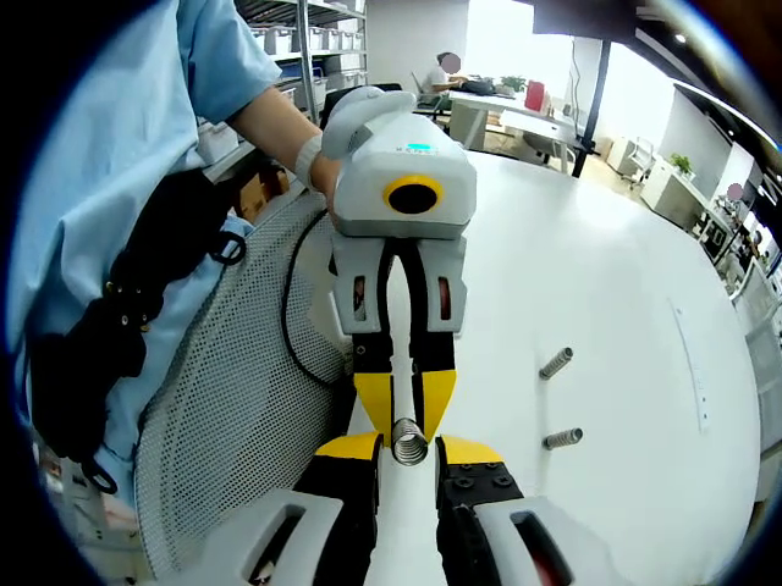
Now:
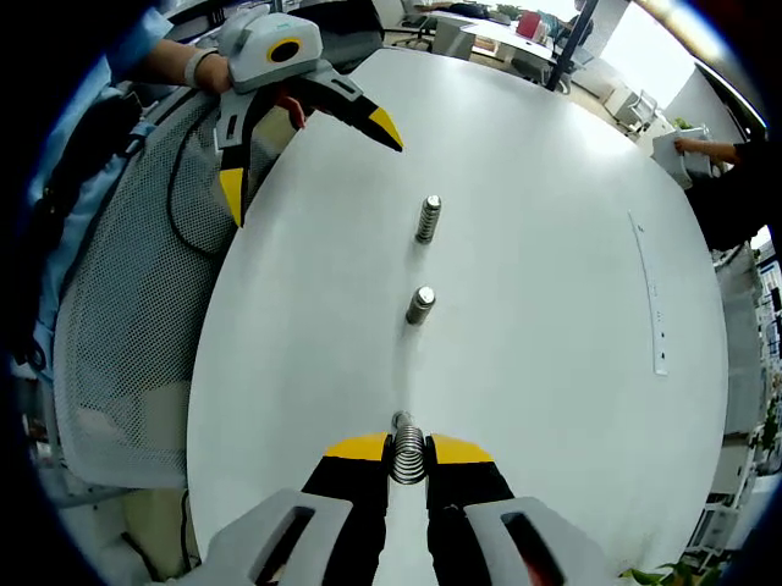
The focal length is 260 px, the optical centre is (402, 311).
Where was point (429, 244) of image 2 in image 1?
[549, 379]
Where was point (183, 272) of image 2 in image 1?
[302, 406]
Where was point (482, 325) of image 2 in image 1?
[590, 437]
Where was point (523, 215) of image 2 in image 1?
[604, 335]
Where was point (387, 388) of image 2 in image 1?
hidden
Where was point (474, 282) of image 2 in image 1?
[582, 404]
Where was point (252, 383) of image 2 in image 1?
[409, 519]
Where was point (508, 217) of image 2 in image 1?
[596, 340]
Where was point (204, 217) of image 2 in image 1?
[321, 347]
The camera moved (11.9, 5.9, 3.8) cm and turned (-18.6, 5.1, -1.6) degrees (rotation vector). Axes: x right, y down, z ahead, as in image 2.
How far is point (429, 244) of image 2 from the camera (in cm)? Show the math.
Match in image 1: (549, 379)
Lens distortion: too large to triangulate
Depth by eye ≈ 25.0 cm
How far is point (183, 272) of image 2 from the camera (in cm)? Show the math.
Match in image 1: (302, 406)
Lens distortion: too large to triangulate
Depth by eye ≈ 21.0 cm
